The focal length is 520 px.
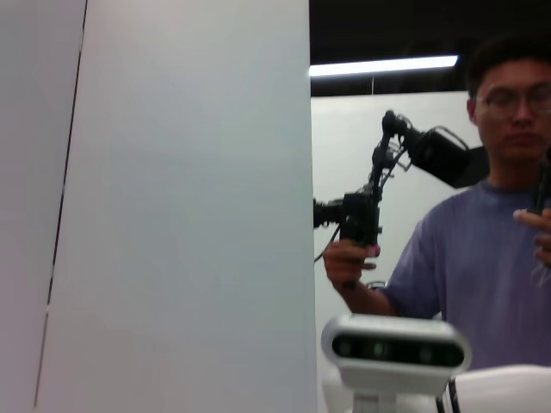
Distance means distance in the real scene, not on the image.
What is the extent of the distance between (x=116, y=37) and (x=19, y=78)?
249 millimetres

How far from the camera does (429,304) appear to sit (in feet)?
3.580

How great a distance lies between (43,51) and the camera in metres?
0.766

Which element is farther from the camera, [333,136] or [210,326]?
[333,136]

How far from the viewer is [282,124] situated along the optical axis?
881 mm

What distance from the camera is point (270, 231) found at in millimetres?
829

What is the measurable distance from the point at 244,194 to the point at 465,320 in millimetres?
501

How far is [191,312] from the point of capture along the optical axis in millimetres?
788

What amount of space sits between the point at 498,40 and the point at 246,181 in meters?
0.541

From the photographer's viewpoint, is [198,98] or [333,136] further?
[333,136]

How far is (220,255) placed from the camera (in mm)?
814

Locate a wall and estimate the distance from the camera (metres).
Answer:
(172,206), 0.831 metres

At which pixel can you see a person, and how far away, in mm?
(482, 232), 1027 mm

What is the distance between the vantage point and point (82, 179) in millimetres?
835

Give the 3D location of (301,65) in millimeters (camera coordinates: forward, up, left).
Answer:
(913, 249, -56)

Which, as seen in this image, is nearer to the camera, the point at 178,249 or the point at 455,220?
the point at 178,249

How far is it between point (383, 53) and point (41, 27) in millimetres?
4339

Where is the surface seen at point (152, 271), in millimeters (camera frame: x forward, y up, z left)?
(802, -96, 178)

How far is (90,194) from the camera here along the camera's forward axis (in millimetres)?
830
